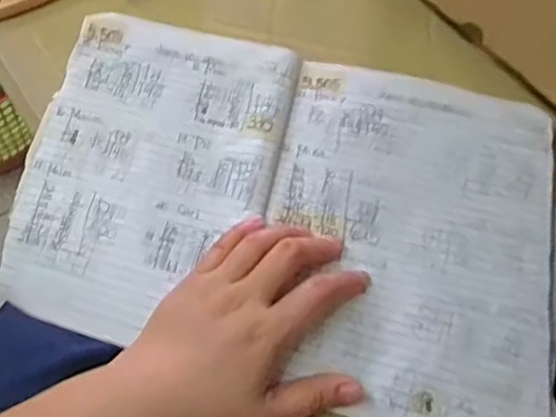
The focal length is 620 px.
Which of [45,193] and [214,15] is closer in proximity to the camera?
[45,193]

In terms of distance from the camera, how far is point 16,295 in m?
0.438

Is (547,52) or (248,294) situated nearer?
(248,294)

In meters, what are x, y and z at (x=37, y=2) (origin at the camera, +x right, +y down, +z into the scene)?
(-0.213, -0.182, 0.508)

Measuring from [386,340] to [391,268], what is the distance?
0.049 metres

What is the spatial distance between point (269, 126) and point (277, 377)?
0.583 feet

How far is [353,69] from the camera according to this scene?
496 mm

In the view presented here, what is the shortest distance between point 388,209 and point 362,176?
0.029 meters

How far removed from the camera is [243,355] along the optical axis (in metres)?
0.381

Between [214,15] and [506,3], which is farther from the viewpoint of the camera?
[214,15]

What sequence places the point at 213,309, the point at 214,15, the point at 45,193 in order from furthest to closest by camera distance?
the point at 214,15
the point at 45,193
the point at 213,309

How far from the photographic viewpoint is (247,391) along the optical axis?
14.93 inches

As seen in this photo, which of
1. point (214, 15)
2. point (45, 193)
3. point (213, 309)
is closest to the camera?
point (213, 309)

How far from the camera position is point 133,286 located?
43.3 centimetres

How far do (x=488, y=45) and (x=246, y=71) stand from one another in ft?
0.613

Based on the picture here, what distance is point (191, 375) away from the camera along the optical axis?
376 millimetres

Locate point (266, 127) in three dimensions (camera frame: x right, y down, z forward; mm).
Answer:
(-11, -61, 471)

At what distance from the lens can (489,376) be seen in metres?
0.425

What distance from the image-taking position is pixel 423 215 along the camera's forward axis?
0.464 m

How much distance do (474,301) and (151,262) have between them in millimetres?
212

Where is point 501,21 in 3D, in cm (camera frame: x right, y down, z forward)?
(16.4, -14.3, 49.8)

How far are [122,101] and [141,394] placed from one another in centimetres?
22.6

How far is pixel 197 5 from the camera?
542mm
